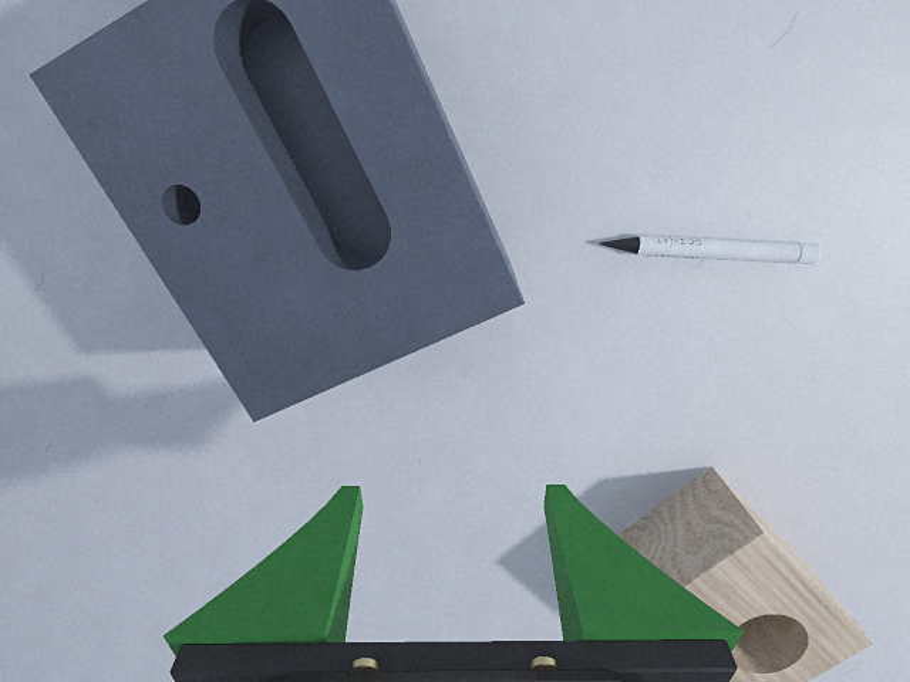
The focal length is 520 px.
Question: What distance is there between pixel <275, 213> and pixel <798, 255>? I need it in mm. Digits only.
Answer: 194

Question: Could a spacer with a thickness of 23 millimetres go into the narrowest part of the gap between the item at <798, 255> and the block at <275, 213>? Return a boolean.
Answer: True

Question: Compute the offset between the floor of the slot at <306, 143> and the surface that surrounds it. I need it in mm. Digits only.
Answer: 18

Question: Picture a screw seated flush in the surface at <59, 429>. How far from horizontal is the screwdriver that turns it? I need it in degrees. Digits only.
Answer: 90

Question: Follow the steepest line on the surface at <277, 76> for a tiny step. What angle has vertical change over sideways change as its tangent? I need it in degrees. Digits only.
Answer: 0

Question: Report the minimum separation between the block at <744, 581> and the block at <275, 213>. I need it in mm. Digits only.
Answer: 137

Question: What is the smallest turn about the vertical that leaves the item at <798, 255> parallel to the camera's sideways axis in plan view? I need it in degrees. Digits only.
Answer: 3

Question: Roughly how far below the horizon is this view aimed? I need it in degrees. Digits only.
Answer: 71

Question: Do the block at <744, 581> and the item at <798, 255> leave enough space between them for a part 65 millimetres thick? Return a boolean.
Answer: True

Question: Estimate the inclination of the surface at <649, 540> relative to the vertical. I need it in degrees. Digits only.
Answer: 0

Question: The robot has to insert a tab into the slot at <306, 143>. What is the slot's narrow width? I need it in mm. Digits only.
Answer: 21

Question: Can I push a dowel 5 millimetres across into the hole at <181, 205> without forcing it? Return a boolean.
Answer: True

